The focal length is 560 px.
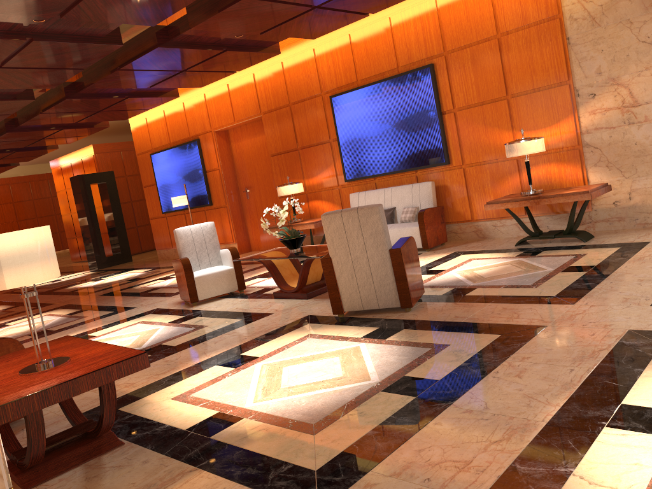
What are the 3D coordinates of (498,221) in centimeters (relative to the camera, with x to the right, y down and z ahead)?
(240, -1, 787)

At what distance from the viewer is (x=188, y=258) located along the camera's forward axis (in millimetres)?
7345

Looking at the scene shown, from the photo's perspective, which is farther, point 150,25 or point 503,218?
point 503,218

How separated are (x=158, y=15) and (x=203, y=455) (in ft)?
15.8

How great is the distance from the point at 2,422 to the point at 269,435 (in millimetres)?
1227

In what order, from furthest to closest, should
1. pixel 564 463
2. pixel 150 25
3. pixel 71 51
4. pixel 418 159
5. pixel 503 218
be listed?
pixel 418 159
pixel 503 218
pixel 71 51
pixel 150 25
pixel 564 463

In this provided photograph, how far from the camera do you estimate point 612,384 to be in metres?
2.77

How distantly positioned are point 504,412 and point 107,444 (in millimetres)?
2139

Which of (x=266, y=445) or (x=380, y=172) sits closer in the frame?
(x=266, y=445)

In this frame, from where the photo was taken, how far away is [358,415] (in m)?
2.95

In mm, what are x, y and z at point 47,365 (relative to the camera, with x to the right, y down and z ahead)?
(-1470, 759, 2977)

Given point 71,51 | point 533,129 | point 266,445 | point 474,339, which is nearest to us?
point 266,445

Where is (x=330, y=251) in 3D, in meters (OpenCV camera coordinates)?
(0.04, 0.26, 4.91)

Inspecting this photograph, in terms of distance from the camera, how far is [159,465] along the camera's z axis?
2.80m

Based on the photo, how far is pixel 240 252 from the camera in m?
12.0

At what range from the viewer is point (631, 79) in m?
6.46

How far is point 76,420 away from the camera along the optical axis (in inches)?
132

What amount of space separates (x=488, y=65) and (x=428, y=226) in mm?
2287

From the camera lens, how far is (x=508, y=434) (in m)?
2.48

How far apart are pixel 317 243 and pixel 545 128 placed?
4602 millimetres

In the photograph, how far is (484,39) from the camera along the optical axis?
7.51 metres

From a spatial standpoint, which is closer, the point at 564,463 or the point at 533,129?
the point at 564,463

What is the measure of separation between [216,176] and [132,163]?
6.91 metres
